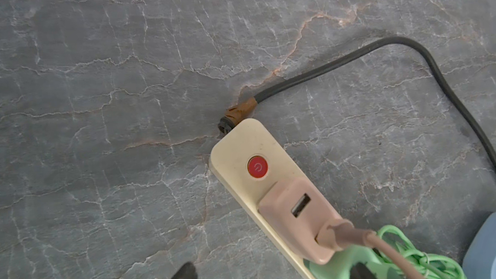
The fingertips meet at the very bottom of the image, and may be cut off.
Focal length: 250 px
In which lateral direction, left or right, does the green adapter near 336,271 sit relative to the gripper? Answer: right
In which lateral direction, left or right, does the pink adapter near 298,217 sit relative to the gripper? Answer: right
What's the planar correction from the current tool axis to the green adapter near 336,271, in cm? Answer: right 3.1 cm / down 2.8 cm
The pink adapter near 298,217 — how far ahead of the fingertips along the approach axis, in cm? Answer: 3.2 cm
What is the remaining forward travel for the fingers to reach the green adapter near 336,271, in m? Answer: 0.020 m
